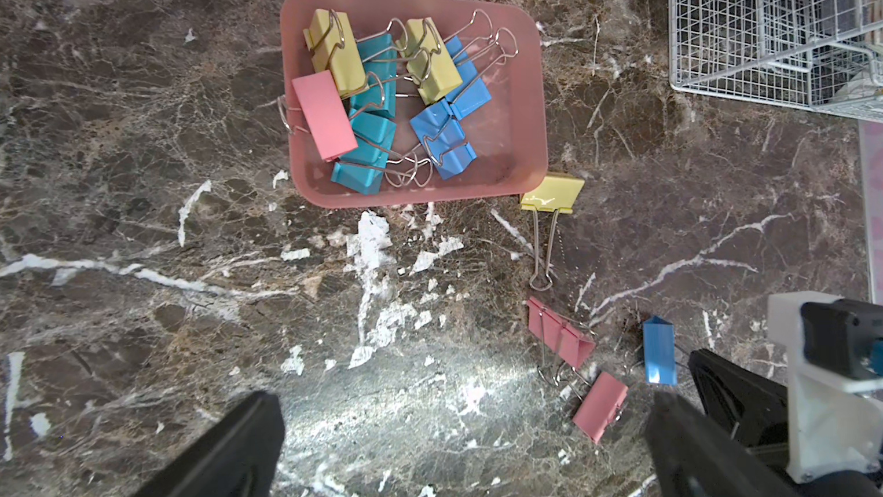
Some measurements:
To guide a person at the camera from the yellow clip seen at 336,57 to the blue clip seen at 656,327, do I say go left or right? Answer: Right
Were the photo printed and hung upside down on a wall, which of the blue clip seen at 656,327 or the pink clip seen at 317,93 would be seen nearer the ceiling? Answer: The blue clip
Dragging the blue clip seen at 656,327 to the right in the image: toward the centre or away from the centre? Answer: Away from the centre
If y increases upward from the bottom of the image, is the y of the blue clip seen at 656,327 minus the y of the pink clip seen at 317,93 positive or negative? Answer: Negative
